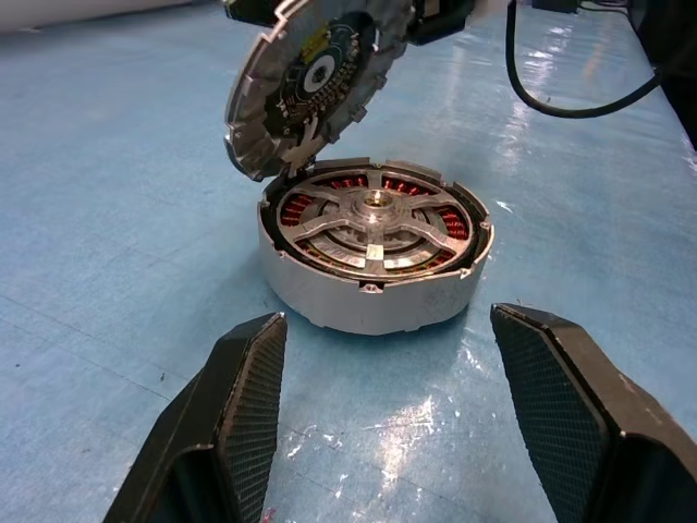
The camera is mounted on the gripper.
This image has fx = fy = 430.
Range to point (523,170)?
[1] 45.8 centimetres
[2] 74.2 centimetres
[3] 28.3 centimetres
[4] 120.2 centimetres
3

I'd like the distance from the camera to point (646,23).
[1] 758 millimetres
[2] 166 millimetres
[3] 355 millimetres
1

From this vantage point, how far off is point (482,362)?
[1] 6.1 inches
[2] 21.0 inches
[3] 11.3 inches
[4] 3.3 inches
1

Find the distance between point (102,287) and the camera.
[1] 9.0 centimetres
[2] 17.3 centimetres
2

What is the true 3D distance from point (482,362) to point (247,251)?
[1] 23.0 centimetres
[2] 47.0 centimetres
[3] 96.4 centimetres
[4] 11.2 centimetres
4

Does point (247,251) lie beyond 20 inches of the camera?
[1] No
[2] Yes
1

